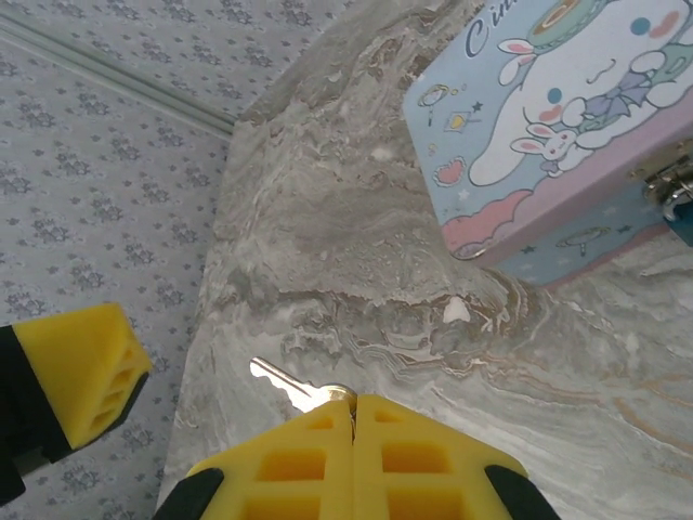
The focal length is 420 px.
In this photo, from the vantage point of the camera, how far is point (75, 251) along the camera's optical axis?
653mm

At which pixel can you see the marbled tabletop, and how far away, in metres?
[357,239], 0.388 metres

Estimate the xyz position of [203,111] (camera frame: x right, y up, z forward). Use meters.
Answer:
(-0.279, 0.284, 0.806)

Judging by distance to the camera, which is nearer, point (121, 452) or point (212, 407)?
point (212, 407)

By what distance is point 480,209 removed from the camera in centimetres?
19.0

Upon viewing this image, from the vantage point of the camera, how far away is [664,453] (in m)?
0.175

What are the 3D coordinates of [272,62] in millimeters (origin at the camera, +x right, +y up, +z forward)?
(-123, 317, 677)

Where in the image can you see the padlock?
[681,217]

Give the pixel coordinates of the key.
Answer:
(284, 381)

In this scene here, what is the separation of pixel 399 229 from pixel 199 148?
600 mm

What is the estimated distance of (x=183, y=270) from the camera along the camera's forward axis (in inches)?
29.78

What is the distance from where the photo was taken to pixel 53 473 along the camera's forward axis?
1.916 feet

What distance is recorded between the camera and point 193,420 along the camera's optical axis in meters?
0.582

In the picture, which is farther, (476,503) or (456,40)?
(456,40)

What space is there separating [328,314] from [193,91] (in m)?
0.580

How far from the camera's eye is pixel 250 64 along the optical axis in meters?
0.689

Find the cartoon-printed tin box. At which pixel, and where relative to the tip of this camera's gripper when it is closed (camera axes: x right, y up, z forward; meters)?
(541,120), offset (0.080, 0.094, 0.083)

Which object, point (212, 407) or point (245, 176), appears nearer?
point (212, 407)

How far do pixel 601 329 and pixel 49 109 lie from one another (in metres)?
0.801

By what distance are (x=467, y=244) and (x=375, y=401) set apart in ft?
0.391

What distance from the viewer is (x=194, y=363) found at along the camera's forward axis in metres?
0.635
